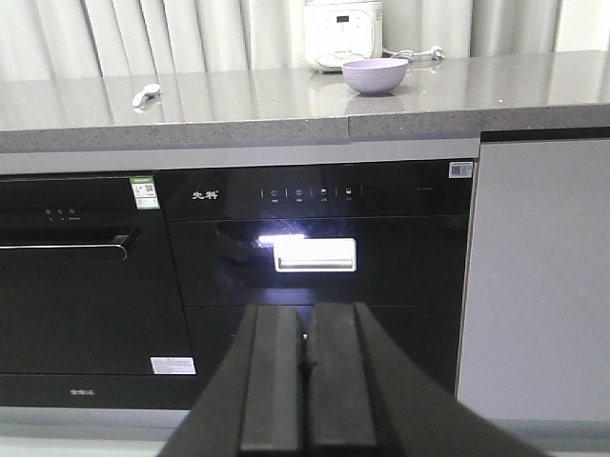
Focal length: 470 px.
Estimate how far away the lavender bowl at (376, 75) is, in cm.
90.9
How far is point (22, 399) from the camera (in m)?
1.19
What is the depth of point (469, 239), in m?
0.90
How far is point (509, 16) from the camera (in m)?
1.33
